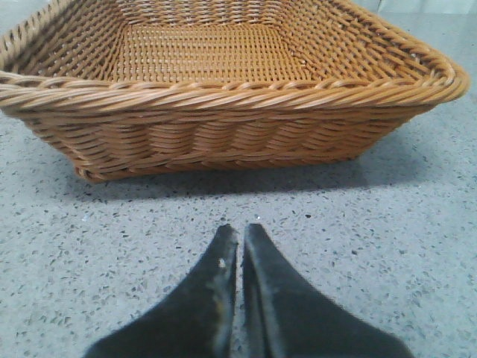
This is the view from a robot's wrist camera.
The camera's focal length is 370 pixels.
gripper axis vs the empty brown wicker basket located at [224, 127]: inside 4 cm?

Yes

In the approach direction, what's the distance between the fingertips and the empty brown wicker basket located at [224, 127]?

That'd be 69 mm.

